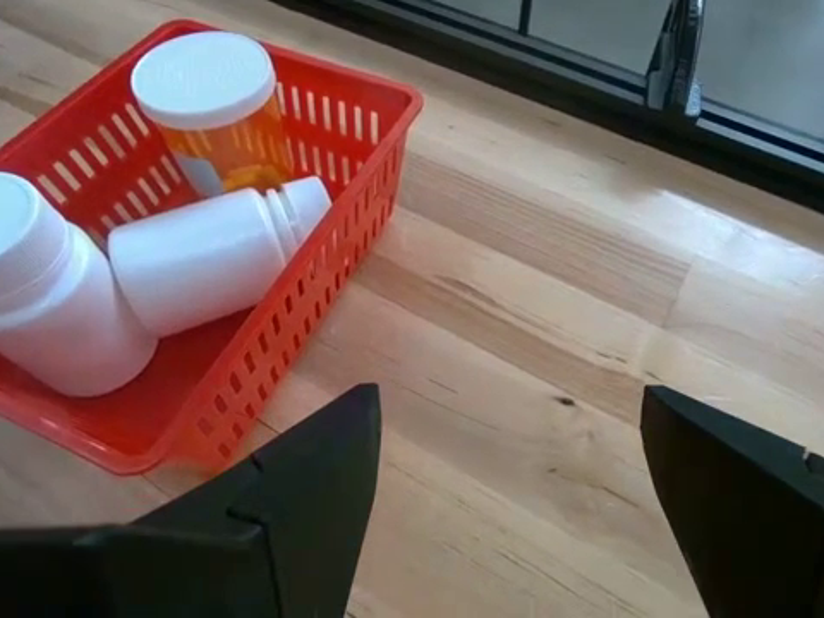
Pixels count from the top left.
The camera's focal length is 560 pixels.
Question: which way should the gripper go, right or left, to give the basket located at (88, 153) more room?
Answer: right

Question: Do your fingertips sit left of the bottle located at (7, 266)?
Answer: No

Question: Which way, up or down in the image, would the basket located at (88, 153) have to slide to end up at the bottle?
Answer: down

